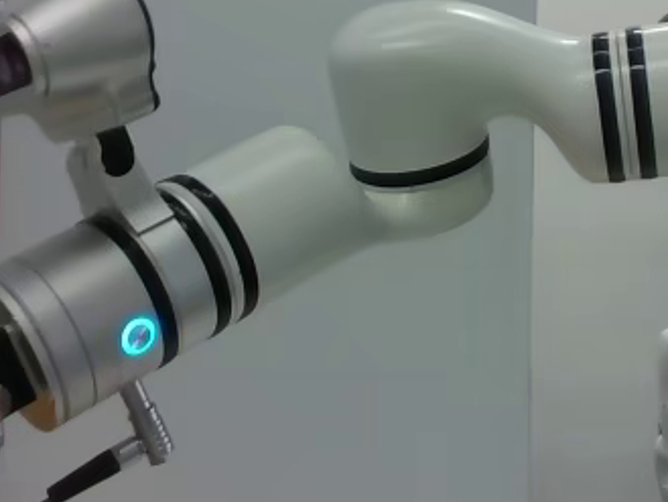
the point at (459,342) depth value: 86.0 centimetres.
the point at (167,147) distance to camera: 89.2 centimetres.
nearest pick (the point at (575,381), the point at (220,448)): The point at (220,448).
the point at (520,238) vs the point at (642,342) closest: The point at (520,238).
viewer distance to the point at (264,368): 88.0 centimetres.
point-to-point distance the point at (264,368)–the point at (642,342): 158.4 centimetres.
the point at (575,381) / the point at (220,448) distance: 157.9 centimetres.
